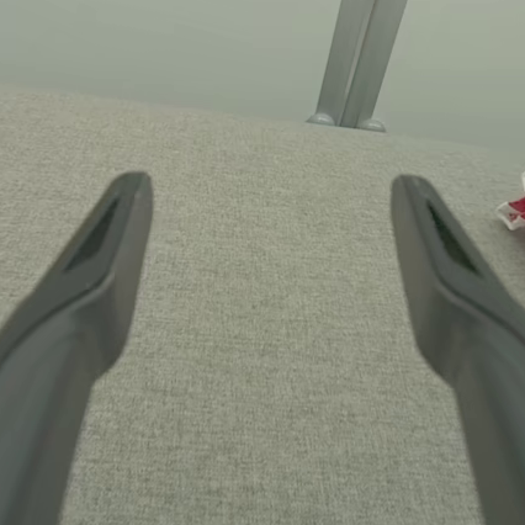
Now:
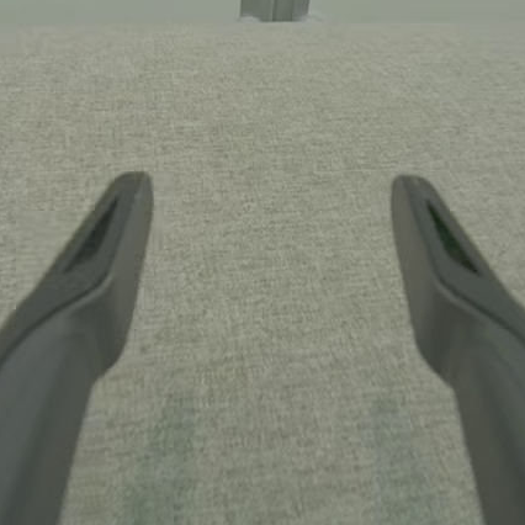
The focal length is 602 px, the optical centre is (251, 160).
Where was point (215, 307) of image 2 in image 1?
[292, 294]
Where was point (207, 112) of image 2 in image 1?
[295, 185]
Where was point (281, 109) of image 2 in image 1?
[343, 191]
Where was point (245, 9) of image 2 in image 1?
[320, 108]
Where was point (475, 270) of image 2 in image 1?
on the gripper
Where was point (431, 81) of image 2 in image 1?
[449, 189]
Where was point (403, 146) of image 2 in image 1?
hidden
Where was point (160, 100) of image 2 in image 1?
[266, 172]
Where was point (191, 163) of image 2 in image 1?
[284, 214]
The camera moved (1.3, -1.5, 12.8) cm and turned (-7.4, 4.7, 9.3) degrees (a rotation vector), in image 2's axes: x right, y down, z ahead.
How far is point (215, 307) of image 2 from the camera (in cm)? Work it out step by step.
Same point in image 1: (292, 294)
Lens distortion: small
Without the rotation = (292, 294) rotated by (7.4, -4.7, -9.3) degrees = (257, 210)
Disparity in y = 210 − 307 = -97 px
Pixels from centre = 210 − 160 = 50 px
Depth = (focal length × move down − pixels from centre × move ahead) ÷ disparity = (602 × (-1.5) − 50 × 12.8) ÷ (-97) = (-903 − 640) ÷ (-97) = -1543 ÷ (-97) = 15.9 cm
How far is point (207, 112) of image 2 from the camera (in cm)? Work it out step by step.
Same point in image 1: (295, 185)
Lens distortion: small
Without the rotation = (295, 185) rotated by (7.4, -4.7, -9.3) degrees = (243, 104)
Disparity in x = 243 − 207 = 36 px
Pixels from centre = 243 − 251 = -8 px
Depth = (focal length × move right − pixels from centre × move ahead) ÷ disparity = (602 × 1.3 − (-8) × 12.8) ÷ 36 = (782.6 − (-102.4)) ÷ 36 = 885 ÷ 36 = 24.6 cm
